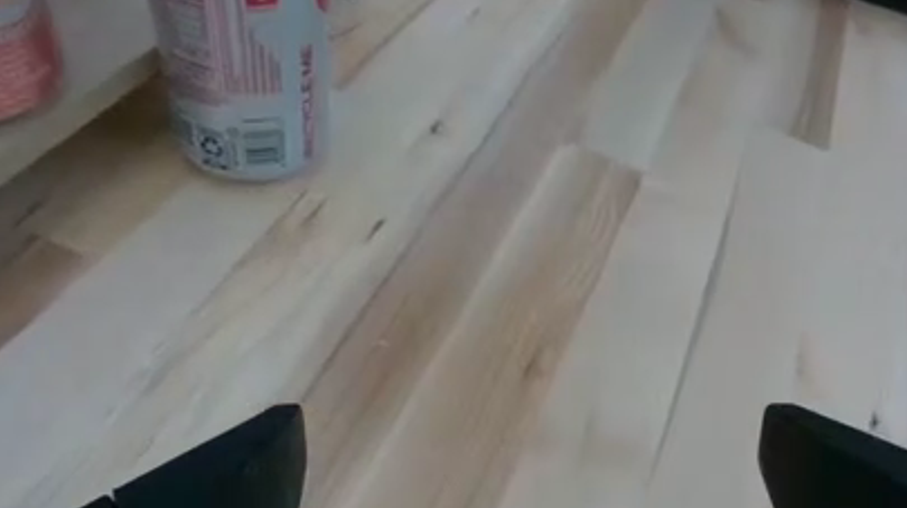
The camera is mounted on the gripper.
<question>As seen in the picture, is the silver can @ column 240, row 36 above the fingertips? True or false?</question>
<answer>true</answer>
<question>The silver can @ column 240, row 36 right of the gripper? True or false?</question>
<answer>false</answer>
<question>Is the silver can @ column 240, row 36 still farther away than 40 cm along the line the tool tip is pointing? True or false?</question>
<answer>false</answer>
